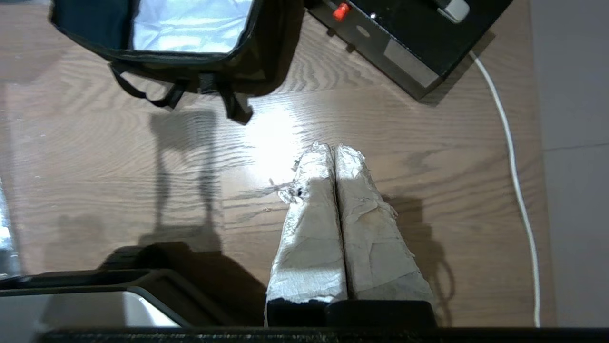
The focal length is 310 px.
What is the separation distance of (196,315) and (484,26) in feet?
1.812

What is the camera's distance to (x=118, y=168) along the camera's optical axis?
61.4 centimetres

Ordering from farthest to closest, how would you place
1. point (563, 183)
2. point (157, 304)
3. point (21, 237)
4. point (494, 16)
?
point (21, 237) > point (563, 183) > point (494, 16) > point (157, 304)

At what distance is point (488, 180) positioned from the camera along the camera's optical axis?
56.6cm

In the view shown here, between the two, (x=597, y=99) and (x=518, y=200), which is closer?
(x=597, y=99)

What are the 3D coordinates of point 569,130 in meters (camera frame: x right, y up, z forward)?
(0.440, 0.076, 0.500)

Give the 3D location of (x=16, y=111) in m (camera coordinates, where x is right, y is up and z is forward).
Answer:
(-0.593, 0.134, 0.625)

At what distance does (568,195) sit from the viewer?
51.2 centimetres

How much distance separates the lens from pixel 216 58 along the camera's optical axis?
0.437m

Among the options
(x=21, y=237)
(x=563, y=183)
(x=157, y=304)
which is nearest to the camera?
(x=157, y=304)

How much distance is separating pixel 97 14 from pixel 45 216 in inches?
16.45

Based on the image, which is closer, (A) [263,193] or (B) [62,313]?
(B) [62,313]

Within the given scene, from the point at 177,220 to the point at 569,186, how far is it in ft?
2.337

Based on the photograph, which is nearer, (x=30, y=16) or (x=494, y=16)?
(x=494, y=16)

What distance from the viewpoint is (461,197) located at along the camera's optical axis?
22.42 inches

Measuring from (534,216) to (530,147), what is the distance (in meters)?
0.129

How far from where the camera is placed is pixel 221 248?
602 mm

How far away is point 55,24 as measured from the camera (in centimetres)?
43.7

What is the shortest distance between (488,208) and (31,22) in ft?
3.216

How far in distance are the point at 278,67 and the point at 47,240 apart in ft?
1.936

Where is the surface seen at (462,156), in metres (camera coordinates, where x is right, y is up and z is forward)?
(0.296, 0.037, 0.569)

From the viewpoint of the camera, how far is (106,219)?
2.022 ft

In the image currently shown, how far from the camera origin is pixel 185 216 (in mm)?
606
